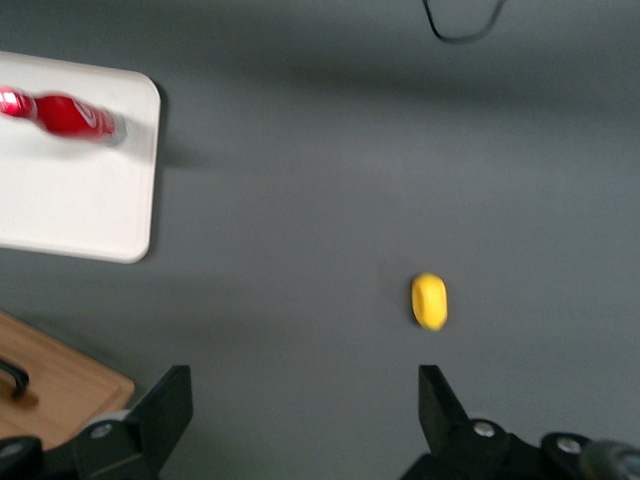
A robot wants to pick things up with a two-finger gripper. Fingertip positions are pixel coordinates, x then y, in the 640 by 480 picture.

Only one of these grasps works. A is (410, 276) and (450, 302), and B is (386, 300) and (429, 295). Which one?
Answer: A

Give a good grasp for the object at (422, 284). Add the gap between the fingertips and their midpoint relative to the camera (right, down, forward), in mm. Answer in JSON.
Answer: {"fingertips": [[405, 301], [448, 297]], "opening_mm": 66, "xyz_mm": [154, 89, 581]}

